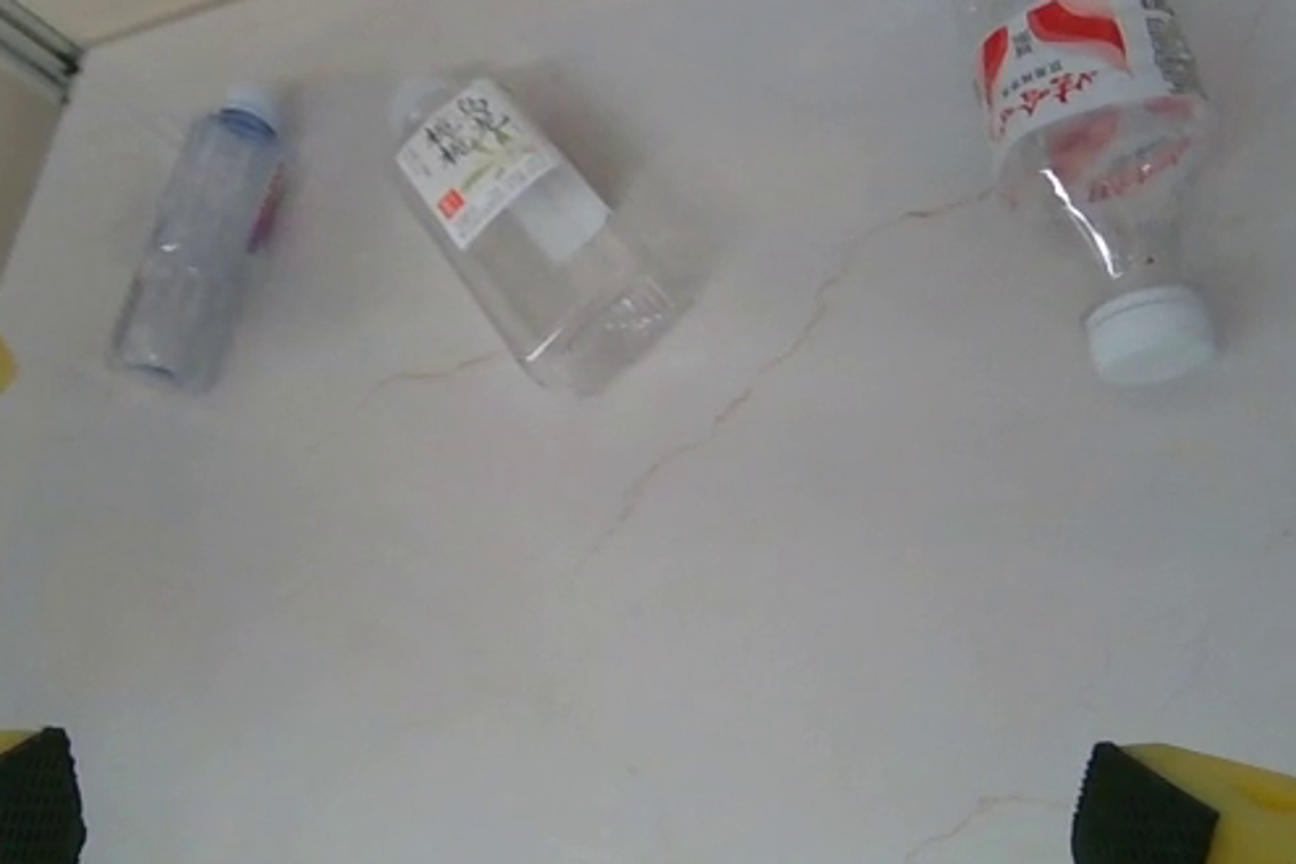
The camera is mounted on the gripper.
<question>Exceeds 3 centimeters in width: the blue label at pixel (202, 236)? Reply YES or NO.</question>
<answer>YES</answer>
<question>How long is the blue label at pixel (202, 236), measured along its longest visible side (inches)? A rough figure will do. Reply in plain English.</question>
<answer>The length of the blue label at pixel (202, 236) is about 7 inches.</answer>
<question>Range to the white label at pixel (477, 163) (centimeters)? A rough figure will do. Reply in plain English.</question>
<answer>Relative to the camera, the white label at pixel (477, 163) sits at a depth of 45 centimeters.</answer>
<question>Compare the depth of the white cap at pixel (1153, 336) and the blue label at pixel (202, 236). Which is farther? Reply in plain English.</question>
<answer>In terms of distance to the camera, between the white cap at pixel (1153, 336) and the blue label at pixel (202, 236) the larger belongs to the blue label.</answer>
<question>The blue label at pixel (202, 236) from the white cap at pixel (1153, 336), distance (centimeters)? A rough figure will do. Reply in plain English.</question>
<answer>The direct distance between the blue label at pixel (202, 236) and the white cap at pixel (1153, 336) works out to 45 centimeters.</answer>
